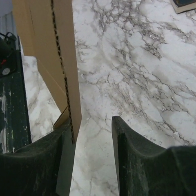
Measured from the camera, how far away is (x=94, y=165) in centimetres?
33.0

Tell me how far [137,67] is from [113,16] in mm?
232

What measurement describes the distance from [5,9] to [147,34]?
0.666 meters

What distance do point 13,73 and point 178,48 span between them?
1.665 feet

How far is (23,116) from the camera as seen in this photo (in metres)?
0.444

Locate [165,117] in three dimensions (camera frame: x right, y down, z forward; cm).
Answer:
(14.3, 4.1, 33.5)

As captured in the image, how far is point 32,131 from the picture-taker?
1.348ft

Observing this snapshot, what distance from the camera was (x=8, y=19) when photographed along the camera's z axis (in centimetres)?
72.3

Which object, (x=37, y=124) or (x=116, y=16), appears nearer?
(x=37, y=124)

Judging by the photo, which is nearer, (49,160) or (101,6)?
(49,160)

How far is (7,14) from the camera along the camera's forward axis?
746mm

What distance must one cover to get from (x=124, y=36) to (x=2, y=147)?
1.477 feet

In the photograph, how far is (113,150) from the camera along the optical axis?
1.092 ft

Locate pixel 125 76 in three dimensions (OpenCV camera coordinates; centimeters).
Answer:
(7.0, -5.4, 40.8)

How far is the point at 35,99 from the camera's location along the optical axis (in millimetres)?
458

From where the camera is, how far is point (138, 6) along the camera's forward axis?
0.522 m

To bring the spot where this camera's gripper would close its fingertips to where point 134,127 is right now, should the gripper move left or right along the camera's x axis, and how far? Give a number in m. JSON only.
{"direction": "right", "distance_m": 0.081}

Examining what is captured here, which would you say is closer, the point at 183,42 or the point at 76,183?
the point at 76,183

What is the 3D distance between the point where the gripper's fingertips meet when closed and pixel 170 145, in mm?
227

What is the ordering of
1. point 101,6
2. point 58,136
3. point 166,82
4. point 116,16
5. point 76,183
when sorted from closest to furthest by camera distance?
point 58,136 < point 76,183 < point 166,82 < point 116,16 < point 101,6

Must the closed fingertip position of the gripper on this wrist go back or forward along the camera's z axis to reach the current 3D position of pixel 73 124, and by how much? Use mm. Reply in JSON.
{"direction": "back", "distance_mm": 27}

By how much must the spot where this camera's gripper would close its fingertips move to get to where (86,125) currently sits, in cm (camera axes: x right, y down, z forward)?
(-2.4, 4.5, 22.8)

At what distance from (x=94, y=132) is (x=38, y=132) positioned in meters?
0.146

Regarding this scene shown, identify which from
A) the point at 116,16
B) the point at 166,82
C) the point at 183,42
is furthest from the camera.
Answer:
the point at 116,16

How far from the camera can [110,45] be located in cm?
47.4

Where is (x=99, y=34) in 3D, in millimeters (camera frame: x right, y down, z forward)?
(3, -201, 510)

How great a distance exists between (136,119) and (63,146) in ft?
0.918
